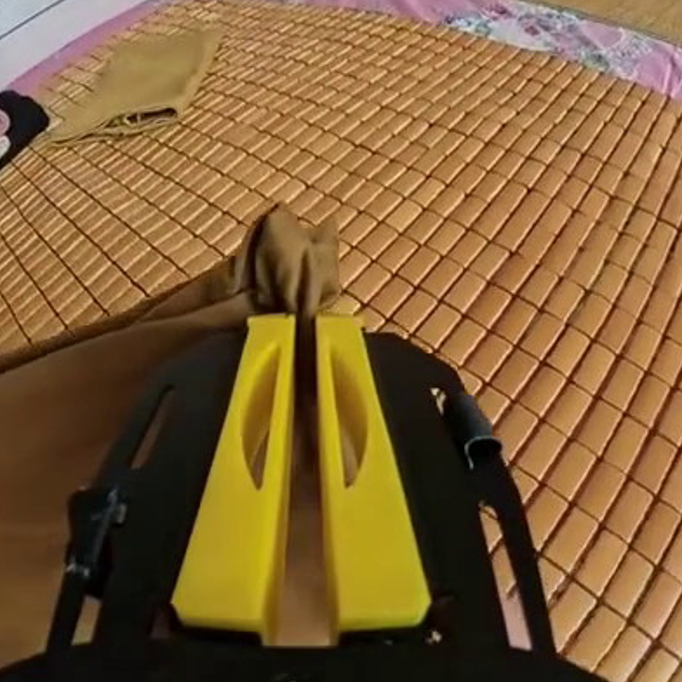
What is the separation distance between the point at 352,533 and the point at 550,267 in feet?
1.167

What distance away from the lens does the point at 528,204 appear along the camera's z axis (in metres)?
0.407

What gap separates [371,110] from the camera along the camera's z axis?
51.5 cm

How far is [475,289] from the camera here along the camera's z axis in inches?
14.62

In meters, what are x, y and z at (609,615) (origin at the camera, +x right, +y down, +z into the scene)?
(0.159, 0.160, 0.238)

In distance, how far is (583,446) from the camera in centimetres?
29.5

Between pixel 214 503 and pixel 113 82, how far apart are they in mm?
778

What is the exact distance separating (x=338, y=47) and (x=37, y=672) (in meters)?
0.723

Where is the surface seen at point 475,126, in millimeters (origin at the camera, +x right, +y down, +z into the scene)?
(145, -224, 475)

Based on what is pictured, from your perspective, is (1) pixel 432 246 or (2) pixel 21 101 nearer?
(1) pixel 432 246

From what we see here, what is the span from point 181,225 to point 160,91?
0.275 meters

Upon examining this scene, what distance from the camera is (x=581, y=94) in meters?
0.489

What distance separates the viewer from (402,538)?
6.9 centimetres

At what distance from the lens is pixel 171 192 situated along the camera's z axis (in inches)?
19.43

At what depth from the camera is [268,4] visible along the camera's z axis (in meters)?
0.759

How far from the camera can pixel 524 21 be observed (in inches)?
23.55

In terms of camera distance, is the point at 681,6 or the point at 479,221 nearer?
the point at 479,221

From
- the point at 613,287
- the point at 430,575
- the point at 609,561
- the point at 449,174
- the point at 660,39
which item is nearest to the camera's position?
the point at 430,575

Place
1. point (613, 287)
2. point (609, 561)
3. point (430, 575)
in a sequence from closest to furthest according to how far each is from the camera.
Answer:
1. point (430, 575)
2. point (609, 561)
3. point (613, 287)

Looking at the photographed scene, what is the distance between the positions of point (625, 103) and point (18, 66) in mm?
1133

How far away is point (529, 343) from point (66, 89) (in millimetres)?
857

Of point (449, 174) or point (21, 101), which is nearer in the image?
point (449, 174)

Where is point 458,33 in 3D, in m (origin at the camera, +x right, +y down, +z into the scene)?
(0.172, -0.427, 0.595)
